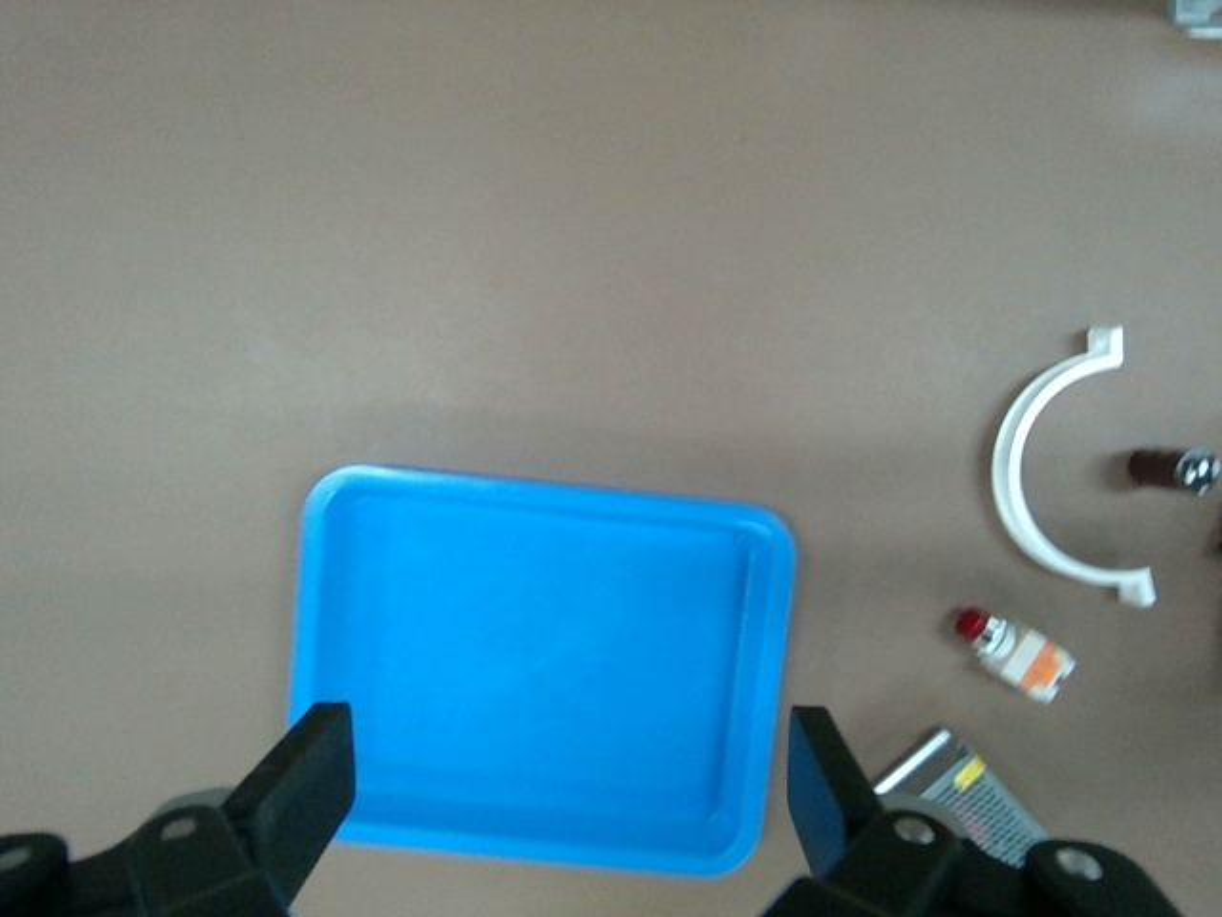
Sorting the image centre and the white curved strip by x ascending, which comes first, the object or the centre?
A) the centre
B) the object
A) the centre
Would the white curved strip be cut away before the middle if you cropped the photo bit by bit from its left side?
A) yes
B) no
B) no
